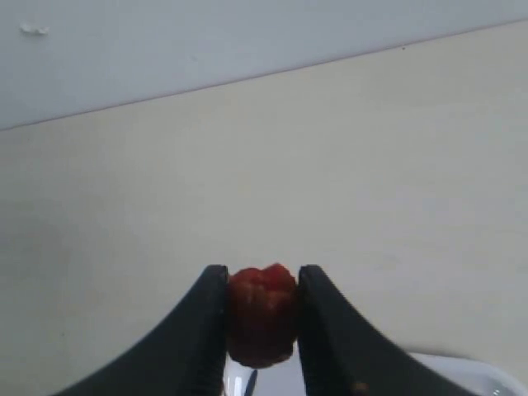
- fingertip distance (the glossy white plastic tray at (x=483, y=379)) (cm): 18.1
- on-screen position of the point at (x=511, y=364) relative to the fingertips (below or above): below
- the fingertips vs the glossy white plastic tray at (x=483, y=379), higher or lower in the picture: higher
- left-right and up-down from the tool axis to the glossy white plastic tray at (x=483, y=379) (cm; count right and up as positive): (12.4, -11.1)
